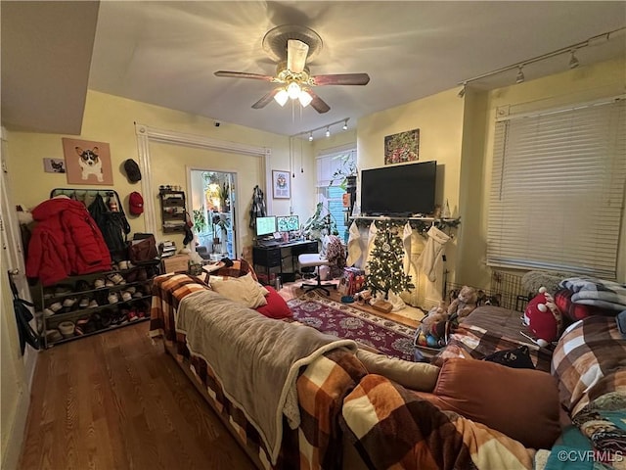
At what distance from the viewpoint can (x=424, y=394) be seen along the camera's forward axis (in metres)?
1.05

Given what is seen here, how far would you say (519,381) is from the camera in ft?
3.24

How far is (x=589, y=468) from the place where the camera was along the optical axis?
62 cm

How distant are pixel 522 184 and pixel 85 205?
494 cm

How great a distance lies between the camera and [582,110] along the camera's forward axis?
250 cm

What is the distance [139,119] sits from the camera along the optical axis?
3.21 m

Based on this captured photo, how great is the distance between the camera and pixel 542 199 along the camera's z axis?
9.07ft

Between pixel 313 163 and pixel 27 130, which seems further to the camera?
pixel 313 163

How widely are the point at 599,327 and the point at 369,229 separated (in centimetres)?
266

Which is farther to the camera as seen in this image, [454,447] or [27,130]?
[27,130]

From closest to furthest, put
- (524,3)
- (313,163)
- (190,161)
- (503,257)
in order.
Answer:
(524,3) → (503,257) → (190,161) → (313,163)

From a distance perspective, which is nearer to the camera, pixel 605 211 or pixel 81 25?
pixel 81 25

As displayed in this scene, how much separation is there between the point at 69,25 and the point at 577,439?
2.50 meters

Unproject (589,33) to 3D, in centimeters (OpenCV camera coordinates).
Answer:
(217, -158, 201)

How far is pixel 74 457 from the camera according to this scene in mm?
1439

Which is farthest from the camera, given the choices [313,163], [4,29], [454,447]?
[313,163]

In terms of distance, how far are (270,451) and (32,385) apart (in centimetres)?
224

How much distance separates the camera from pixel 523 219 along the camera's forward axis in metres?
2.90

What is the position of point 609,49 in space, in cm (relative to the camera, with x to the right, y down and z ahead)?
(256, -160, 221)

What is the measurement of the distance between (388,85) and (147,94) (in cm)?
280

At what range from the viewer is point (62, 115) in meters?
2.19

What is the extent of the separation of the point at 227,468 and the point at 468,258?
3.28 meters

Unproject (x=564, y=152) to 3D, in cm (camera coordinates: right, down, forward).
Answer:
(258, -85, 262)
